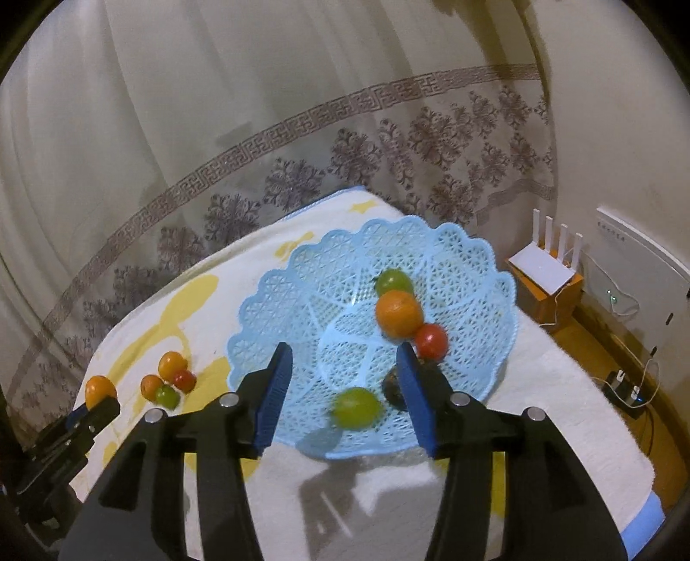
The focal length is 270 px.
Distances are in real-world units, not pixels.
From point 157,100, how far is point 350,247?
0.512m

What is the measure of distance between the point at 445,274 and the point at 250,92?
19.64 inches

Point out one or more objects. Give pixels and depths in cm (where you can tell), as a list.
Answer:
- dark fruit [393,386]
- green fruit [356,408]: 14.4 cm
- pale blue lattice basket [293,276]: 26.1 cm
- red tomato [432,341]: 17.5 cm

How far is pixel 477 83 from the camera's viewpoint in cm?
49.6

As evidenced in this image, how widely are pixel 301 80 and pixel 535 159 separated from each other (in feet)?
2.350

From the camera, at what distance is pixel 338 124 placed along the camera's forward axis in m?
0.495

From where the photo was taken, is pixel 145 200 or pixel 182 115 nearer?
pixel 182 115

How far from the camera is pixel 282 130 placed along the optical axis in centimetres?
47.0

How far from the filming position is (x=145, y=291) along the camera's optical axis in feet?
1.805

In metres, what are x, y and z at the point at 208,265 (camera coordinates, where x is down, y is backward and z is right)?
(-0.034, -0.493, -0.271)

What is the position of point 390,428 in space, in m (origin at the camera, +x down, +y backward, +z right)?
(0.084, -0.135, 0.028)

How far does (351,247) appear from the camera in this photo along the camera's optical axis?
0.889 ft

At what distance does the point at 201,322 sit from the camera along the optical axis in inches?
14.08

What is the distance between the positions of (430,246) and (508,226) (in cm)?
73.1

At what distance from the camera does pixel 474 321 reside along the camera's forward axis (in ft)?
0.574

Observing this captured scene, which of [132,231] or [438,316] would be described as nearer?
[438,316]

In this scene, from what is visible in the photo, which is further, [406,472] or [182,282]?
[182,282]

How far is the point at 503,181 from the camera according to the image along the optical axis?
0.675 meters
